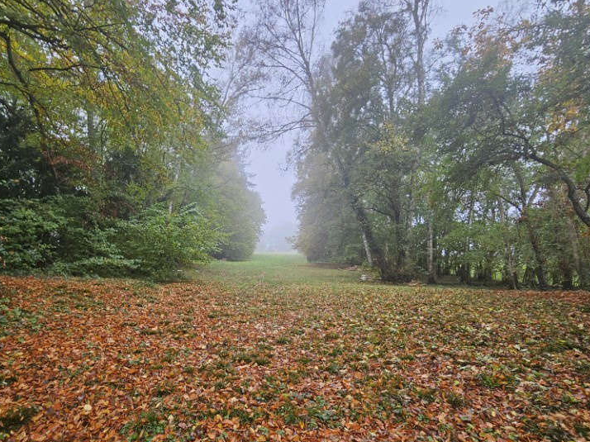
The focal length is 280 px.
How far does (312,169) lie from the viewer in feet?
84.5

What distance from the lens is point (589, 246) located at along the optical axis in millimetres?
11211

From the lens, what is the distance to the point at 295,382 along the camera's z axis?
3590 millimetres

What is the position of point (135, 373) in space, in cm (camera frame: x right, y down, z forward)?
(-220, 210, 338)

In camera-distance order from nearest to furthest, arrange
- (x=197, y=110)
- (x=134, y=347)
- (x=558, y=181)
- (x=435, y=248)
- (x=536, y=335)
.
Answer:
(x=134, y=347) < (x=536, y=335) < (x=197, y=110) < (x=558, y=181) < (x=435, y=248)

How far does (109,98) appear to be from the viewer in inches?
238

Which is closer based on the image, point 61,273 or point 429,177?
point 61,273

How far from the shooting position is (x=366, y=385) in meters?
3.57

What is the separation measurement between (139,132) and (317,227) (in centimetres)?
1992

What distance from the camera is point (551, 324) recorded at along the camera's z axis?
5.33m

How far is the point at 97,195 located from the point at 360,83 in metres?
13.0

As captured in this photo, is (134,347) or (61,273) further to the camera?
(61,273)

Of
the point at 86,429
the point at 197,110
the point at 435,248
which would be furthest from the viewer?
the point at 435,248

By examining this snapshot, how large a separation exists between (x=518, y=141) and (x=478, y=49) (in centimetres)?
373

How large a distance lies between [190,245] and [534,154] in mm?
10346

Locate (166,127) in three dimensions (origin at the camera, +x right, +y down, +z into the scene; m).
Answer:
(-3.08, -2.14, 6.48)

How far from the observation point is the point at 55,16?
218 inches

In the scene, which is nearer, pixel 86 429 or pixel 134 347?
pixel 86 429

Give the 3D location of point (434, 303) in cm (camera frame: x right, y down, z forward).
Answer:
(338, 213, 717)

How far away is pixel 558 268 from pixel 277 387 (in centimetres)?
1503

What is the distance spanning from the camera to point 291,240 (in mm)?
28425

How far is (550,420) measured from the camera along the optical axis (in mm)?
3006

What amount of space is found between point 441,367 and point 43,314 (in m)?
6.68
